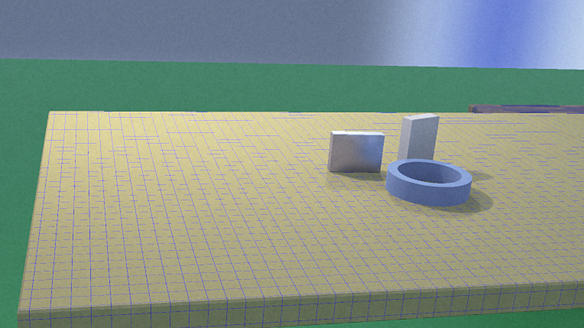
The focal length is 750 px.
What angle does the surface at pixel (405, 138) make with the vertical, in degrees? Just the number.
1

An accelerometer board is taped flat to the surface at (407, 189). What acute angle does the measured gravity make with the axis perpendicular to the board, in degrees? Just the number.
90

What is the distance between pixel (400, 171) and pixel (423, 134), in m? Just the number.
0.072

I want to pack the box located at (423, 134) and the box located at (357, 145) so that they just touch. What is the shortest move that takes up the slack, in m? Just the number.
0.028

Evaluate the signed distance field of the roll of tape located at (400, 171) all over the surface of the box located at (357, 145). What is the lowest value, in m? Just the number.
0.024

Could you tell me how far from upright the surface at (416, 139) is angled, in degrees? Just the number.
0

